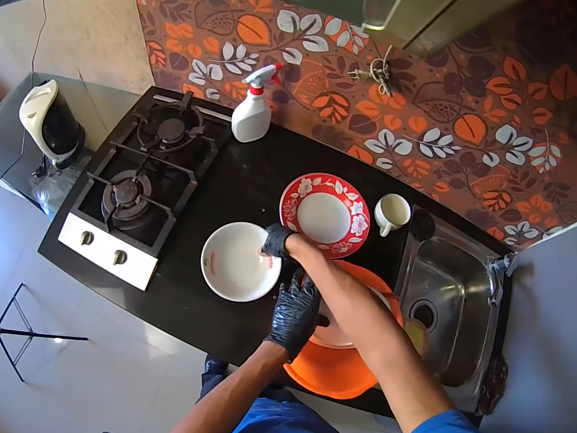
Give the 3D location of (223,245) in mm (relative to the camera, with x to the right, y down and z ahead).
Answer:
(-132, 59, 593)

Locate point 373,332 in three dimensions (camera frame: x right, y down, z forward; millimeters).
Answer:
(113, 147, 349)

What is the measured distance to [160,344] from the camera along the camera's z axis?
4.138 ft

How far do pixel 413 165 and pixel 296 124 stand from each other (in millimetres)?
340

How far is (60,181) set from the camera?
3.944 feet

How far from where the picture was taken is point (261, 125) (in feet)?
2.464

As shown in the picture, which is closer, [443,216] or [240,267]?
[240,267]

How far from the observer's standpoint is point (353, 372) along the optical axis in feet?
1.779

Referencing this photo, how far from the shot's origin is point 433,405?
0.237m

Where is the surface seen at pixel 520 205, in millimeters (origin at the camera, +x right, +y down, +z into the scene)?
(665, -52, 646)

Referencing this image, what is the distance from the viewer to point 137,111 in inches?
26.66

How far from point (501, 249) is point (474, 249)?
0.682 feet

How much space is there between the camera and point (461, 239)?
29.28 inches

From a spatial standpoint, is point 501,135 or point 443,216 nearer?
point 501,135

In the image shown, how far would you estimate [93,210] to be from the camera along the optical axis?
2.010 ft

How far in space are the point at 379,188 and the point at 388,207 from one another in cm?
19.0

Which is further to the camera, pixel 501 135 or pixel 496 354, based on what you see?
pixel 496 354

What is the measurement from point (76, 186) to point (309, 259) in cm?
64.5

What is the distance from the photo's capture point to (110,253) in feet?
1.965

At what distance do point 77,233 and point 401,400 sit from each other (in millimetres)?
747

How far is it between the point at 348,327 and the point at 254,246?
0.282m
